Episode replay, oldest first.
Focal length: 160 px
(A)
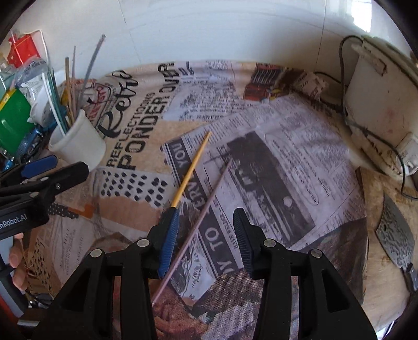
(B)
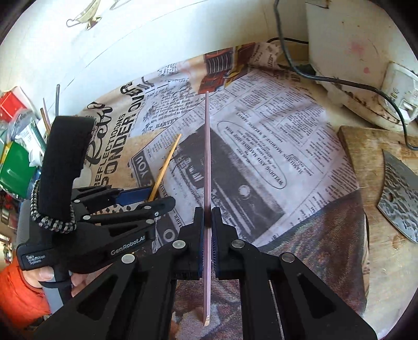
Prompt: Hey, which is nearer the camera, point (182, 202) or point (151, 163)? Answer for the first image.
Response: point (182, 202)

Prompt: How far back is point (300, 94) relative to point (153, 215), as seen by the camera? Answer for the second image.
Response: approximately 6.7 centimeters

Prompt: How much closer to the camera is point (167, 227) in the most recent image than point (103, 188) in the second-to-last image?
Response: 4.2 centimeters

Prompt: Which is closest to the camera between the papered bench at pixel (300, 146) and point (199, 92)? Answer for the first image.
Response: the papered bench at pixel (300, 146)

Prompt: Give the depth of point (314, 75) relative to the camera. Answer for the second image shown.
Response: approximately 19.4 centimeters

